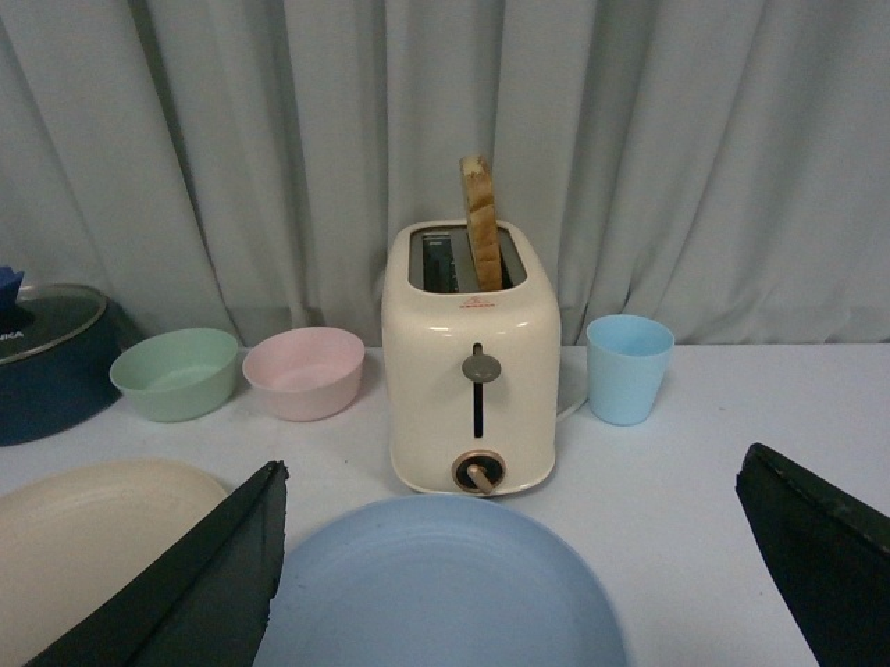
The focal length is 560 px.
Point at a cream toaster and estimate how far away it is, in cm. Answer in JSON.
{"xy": [470, 355], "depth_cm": 35.9}
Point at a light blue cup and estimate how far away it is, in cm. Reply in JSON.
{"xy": [634, 385], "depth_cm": 47.9}
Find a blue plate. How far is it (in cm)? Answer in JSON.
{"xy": [415, 580], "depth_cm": 36.6}
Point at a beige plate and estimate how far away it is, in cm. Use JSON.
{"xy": [85, 528], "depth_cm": 41.0}
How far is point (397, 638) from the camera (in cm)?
33.2
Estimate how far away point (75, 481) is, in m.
0.428
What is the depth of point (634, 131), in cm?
47.5
